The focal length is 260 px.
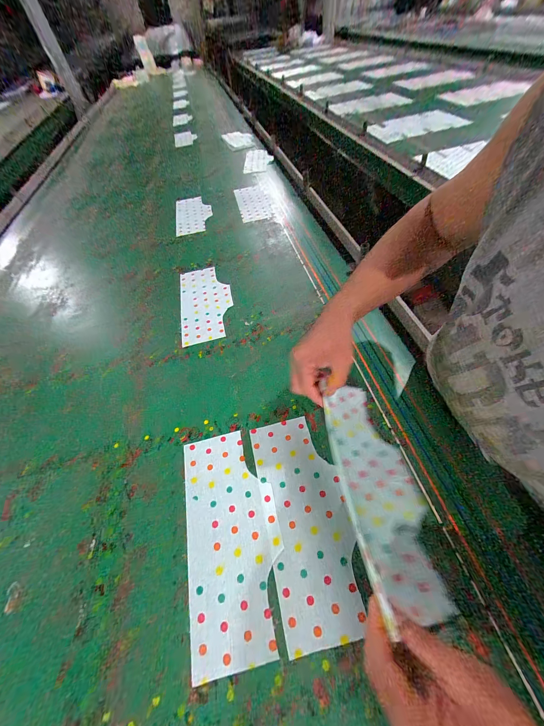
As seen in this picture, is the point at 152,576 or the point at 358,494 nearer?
the point at 358,494

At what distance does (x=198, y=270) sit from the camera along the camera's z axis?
78.7 cm

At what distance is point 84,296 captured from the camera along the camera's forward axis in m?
0.842

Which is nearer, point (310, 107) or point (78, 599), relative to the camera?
point (78, 599)

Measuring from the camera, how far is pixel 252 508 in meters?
0.398

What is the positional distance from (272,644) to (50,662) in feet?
0.908

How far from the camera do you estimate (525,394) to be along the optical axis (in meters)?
0.257

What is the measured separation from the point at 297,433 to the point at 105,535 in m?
0.347

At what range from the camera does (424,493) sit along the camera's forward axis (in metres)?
0.378

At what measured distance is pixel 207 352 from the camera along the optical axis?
1.943 feet

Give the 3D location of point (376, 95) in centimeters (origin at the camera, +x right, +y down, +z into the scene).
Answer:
(78.3, -199.4, 191.6)

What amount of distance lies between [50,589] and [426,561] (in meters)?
0.512

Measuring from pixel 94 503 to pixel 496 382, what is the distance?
23.74 inches

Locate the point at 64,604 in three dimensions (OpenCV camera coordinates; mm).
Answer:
(-282, 329, 349)

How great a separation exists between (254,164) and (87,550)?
150.8 cm

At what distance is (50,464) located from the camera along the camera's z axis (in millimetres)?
473

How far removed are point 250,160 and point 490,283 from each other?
137.4 cm

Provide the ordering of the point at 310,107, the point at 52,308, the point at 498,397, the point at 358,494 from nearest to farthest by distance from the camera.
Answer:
the point at 498,397
the point at 358,494
the point at 52,308
the point at 310,107

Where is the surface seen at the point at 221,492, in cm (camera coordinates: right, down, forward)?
(-8.1, 21.0, 41.5)

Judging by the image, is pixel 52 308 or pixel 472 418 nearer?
pixel 472 418

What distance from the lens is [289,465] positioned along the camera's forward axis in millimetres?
428

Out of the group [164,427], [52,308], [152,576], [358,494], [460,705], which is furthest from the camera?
[52,308]

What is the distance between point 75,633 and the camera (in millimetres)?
334
